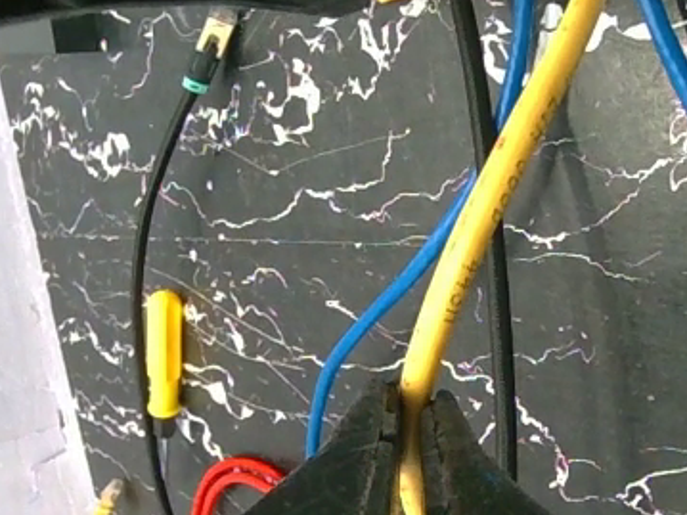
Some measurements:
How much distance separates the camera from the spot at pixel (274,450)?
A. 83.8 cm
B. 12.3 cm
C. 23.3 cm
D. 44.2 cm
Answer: D.
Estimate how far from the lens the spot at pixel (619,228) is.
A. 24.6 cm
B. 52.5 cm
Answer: A.
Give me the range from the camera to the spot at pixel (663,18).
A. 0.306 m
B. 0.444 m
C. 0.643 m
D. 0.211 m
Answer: D.
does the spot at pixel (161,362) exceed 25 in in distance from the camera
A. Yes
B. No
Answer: B.
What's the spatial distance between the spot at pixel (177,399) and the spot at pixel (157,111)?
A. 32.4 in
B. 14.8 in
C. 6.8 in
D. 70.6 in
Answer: C.
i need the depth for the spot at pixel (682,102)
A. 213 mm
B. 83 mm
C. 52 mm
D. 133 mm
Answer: A.
